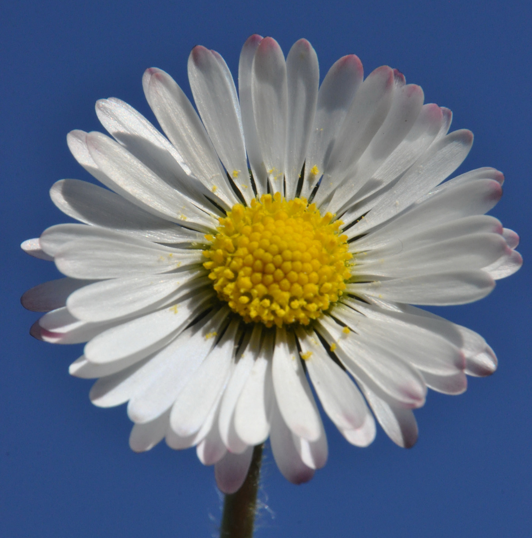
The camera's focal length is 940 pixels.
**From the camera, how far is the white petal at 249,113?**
about 4.7 centimetres

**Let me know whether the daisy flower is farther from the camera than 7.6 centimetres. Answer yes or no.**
no

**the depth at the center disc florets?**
about 4.6 centimetres

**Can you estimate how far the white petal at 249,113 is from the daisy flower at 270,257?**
about 0.7 centimetres

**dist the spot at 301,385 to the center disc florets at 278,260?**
about 0.7 centimetres

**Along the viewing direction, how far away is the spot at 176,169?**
about 4.8 centimetres

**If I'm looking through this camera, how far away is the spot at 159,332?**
about 4.4 centimetres

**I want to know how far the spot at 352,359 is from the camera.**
about 4.4 centimetres

